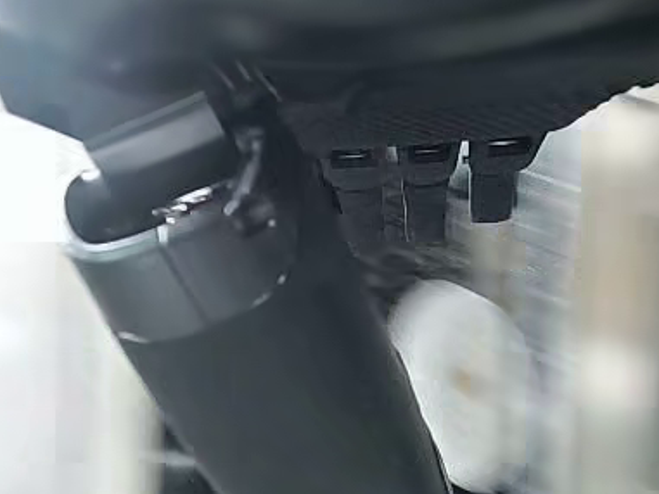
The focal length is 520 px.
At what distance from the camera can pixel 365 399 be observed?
3.04 inches

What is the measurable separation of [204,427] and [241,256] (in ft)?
0.093

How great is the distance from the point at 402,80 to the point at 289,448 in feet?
0.178

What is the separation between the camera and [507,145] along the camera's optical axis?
3.97 inches

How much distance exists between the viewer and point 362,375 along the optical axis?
7.7cm

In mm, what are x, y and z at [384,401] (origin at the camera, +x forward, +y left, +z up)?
(80, -9, -24)

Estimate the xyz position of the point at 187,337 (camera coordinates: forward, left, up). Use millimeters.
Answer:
(70, 19, -12)

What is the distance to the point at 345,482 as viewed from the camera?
0.080 metres

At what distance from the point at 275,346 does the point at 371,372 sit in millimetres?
16

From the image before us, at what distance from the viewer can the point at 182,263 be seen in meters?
0.066

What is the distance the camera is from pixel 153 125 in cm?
6.6

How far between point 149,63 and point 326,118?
25 millimetres

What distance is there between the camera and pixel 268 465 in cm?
7.8

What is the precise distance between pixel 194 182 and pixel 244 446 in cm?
4.0

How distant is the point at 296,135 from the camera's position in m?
0.079

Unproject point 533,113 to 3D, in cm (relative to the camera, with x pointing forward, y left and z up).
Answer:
(7.1, -2.8, 1.8)

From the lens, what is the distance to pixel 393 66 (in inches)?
2.47
